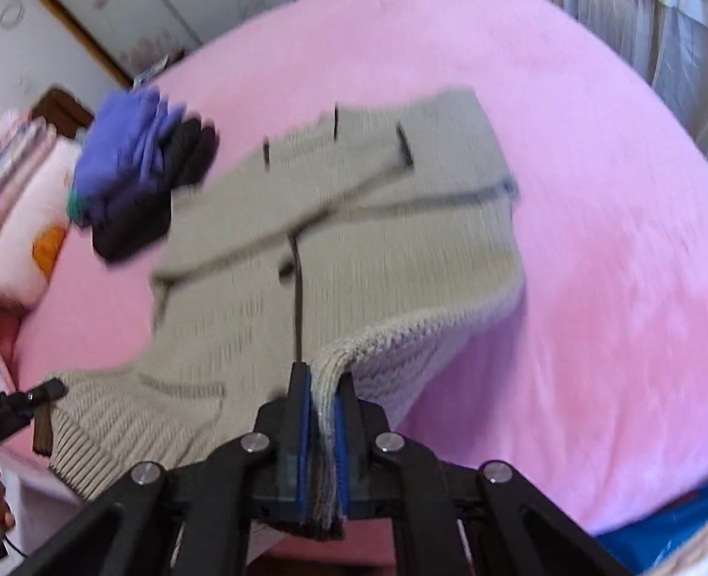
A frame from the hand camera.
Which is nearer to us in this shot, the spot at pixel <166, 312> or the spot at pixel <65, 116>?
the spot at pixel <166, 312>

Locate a cardigan and estimate the distance from the camera (centimeters).
<364, 252>, 39.4 centimeters

Do you have the bed in sight?
yes

Distance, the spot at pixel <367, 237> to the spot at pixel <261, 303>? [centimeters]
around 14.7 centimeters

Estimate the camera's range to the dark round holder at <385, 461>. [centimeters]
I can't see the dark round holder here.

